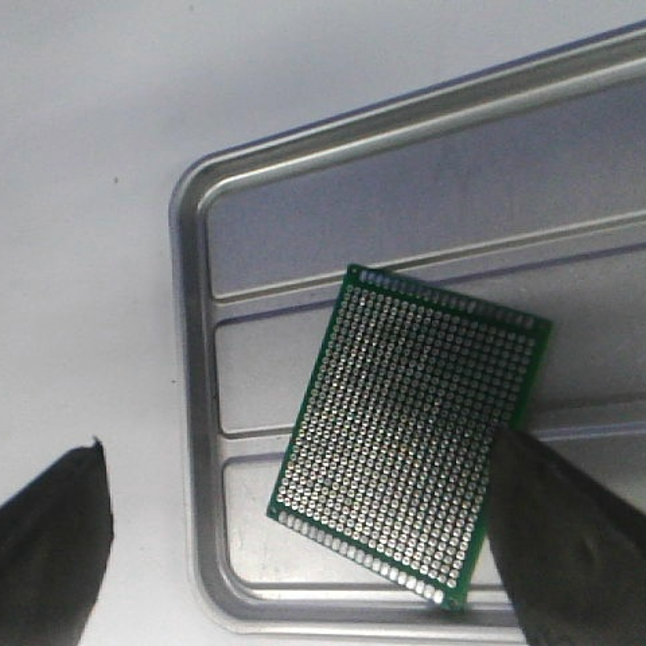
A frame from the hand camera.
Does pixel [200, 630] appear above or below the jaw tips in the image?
Below.
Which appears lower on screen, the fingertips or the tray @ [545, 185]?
The fingertips.
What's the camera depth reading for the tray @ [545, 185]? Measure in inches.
7.2in.
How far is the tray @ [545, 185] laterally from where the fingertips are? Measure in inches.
Right by 2.7in.
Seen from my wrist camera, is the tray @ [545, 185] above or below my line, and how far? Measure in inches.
Up by 1.5in.
